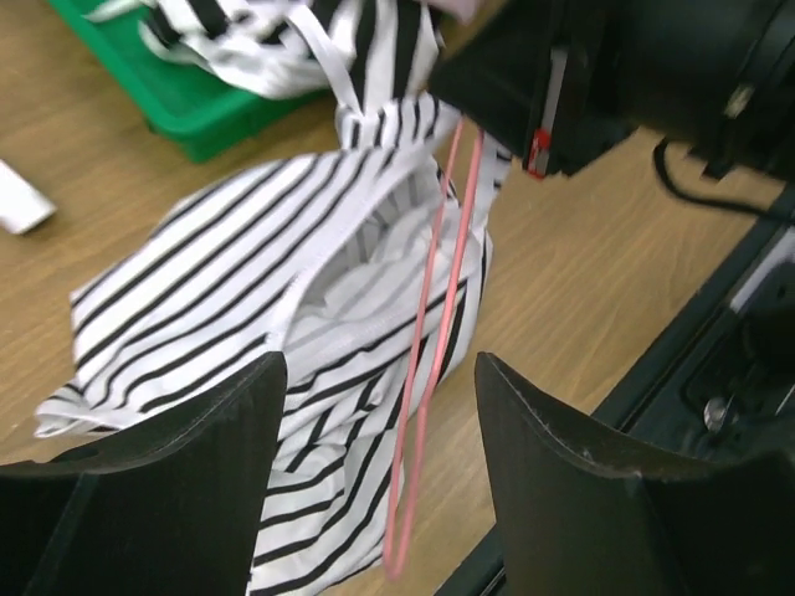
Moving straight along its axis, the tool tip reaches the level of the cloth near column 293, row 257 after 14.7 centimetres.
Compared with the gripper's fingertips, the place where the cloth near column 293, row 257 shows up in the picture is higher.
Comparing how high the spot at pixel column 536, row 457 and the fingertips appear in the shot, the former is lower.
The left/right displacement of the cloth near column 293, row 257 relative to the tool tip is 6.4 centimetres left.
